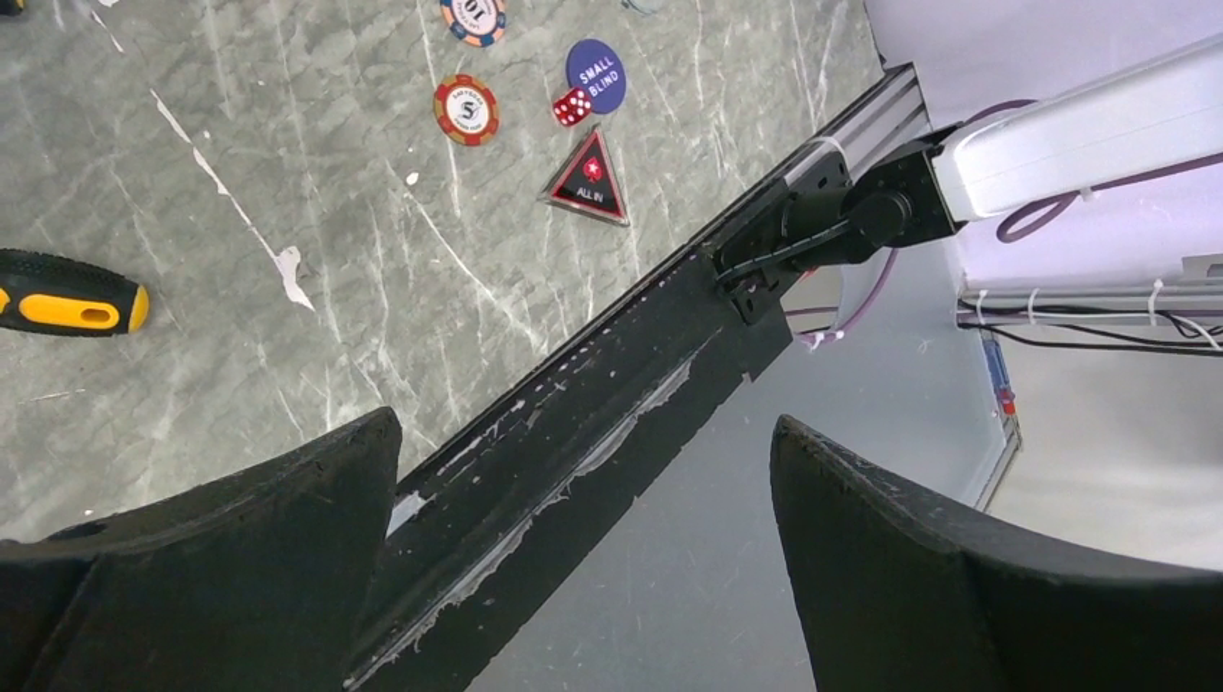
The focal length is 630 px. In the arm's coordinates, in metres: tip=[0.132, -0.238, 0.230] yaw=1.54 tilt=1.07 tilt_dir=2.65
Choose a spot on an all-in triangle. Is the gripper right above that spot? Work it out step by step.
All-in triangle: at (583, 188)
Going straight down, the gripper lands at: (331, 388)
Error right in the picture ≈ 0.149 m
Error up in the picture ≈ 0.129 m
Picture right, in the arm's axes = (cos(yaw), sin(yaw)) = (cos(1.54), sin(1.54)) = (0.031, 1.000)
Picture up, in the arm's axes = (-sin(yaw), cos(yaw)) = (-1.000, 0.031)
Move = error right · picture right + error up · picture up = 0.149 · (0.031, 1.000) + 0.129 · (-1.000, 0.031) = (-0.124, 0.153) m
Goal = tip + move = (0.132, -0.238) + (-0.124, 0.153) = (0.008, -0.085) m
Length of the move = √((-0.124)² + 0.153²) = 0.197 m
Lined up (within 0.02 m)? 0.197 ≥ 0.02, so no
